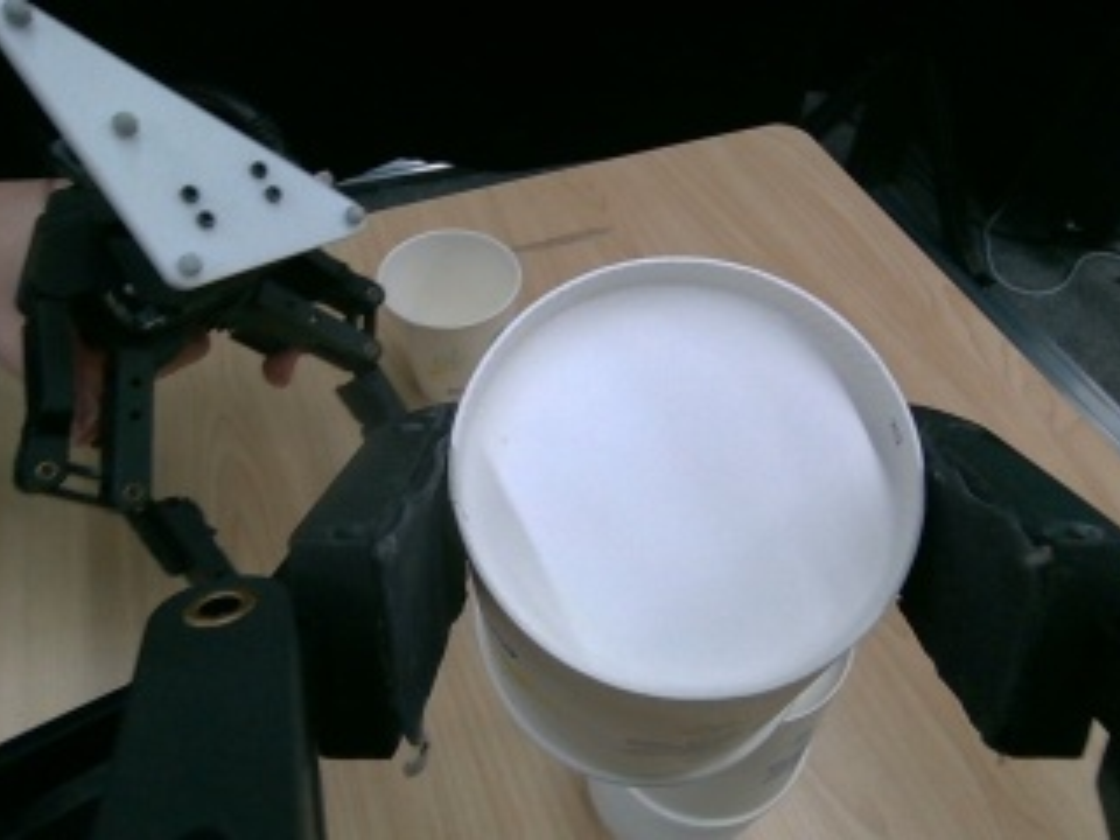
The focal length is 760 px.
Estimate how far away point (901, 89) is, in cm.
139.8
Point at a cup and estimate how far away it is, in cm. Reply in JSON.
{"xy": [449, 271], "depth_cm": 41.1}
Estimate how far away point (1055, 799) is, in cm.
33.1
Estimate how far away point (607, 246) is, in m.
0.522
